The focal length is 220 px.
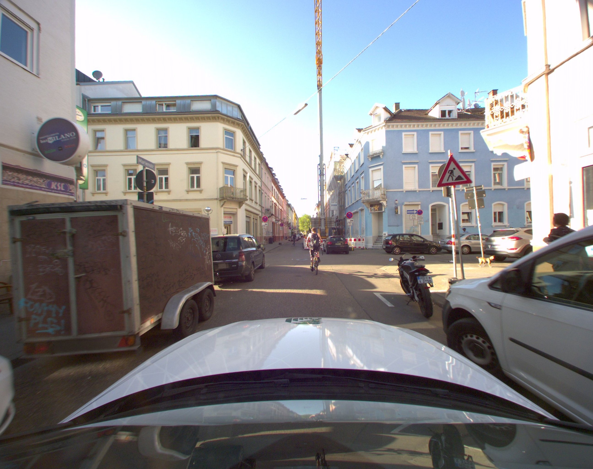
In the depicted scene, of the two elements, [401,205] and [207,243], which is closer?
[207,243]

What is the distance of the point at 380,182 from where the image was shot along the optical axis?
20.4 m

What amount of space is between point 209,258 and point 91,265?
2304mm

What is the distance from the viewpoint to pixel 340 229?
116ft

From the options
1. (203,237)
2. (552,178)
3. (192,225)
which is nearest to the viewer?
(192,225)

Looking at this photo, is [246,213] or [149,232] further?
[246,213]

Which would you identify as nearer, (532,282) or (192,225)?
(532,282)

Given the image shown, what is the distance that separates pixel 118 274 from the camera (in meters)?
2.61

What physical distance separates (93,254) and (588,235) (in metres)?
4.50

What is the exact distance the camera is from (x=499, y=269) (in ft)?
6.08

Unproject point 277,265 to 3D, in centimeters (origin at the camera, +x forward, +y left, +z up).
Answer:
(1093, 115, -159)

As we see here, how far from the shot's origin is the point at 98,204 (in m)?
2.61

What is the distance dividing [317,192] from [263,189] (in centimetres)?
825

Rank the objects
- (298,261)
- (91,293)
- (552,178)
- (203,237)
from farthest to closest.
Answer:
(298,261), (552,178), (203,237), (91,293)

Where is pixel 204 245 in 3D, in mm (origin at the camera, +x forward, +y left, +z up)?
(4694, 2035, -261)

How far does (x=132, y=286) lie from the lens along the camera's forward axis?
2.61 meters

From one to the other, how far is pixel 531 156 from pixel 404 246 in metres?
9.93

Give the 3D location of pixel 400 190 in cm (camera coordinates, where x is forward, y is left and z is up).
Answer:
(1932, -873, 369)

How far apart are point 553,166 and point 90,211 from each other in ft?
28.9

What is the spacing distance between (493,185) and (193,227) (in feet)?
79.4

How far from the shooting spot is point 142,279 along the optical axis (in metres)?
2.78

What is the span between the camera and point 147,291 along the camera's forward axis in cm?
279

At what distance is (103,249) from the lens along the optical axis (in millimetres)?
2610
